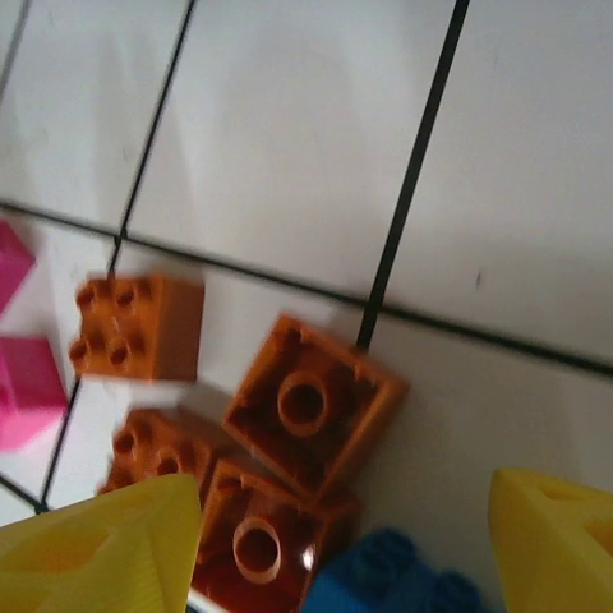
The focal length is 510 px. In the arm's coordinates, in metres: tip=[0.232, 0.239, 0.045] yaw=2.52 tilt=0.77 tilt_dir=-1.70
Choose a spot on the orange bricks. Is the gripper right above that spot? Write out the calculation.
Orange bricks: at (305, 402)
Going straight down, the gripper lands at: (402, 474)
Error right in the picture ≈ -0.018 m
Error up in the picture ≈ 0.018 m
Picture right, in the arm's axes = (cos(yaw), sin(yaw)) = (cos(2.52), sin(2.52)) = (-0.813, 0.582)
Picture up, in the arm's axes = (-sin(yaw), cos(yaw)) = (-0.582, -0.813)
Move = error right × picture right + error up × picture up = -0.018 × (-0.813, 0.582) + 0.018 × (-0.582, -0.813) = (0.004, -0.025) m
Goal = tip + move = (0.232, 0.239) + (0.004, -0.025) = (0.236, 0.214) m
Length of the move = √(0.004² + (-0.025)²) = 0.025 m
Lined up (within 0.02 m)? 0.025 ≥ 0.02, so no
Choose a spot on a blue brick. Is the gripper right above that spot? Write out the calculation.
Blue brick: at (383, 580)
Going straight down, the gripper lands at: (402, 474)
Error right in the picture ≈ 0.002 m
Error up in the picture ≈ -0.018 m
Picture right, in the arm's axes = (cos(yaw), sin(yaw)) = (cos(2.52), sin(2.52)) = (-0.813, 0.582)
Picture up, in the arm's axes = (-sin(yaw), cos(yaw)) = (-0.582, -0.813)
Move = error right × picture right + error up × picture up = 0.002 × (-0.813, 0.582) + (-0.018) × (-0.582, -0.813) = (0.009, 0.016) m
Goal = tip + move = (0.232, 0.239) + (0.009, 0.016) = (0.241, 0.255) m
Length of the move = √(0.009² + 0.016²) = 0.018 m
Lined up (within 0.02 m)? 0.018 < 0.02, so yes
